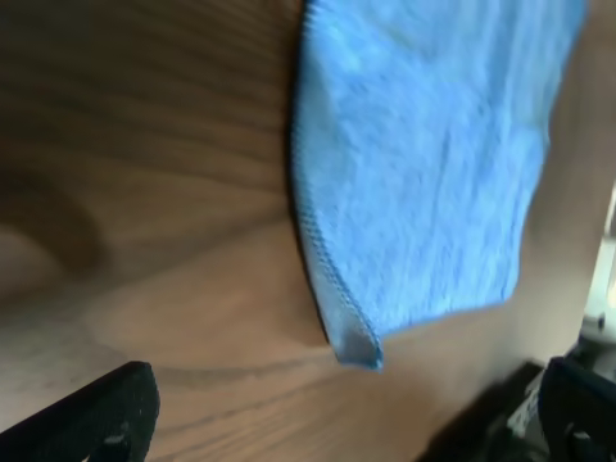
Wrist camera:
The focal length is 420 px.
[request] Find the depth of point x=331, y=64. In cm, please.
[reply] 17 cm
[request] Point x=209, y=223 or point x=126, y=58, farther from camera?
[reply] Point x=209, y=223
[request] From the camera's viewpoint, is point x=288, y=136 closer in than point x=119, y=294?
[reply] No
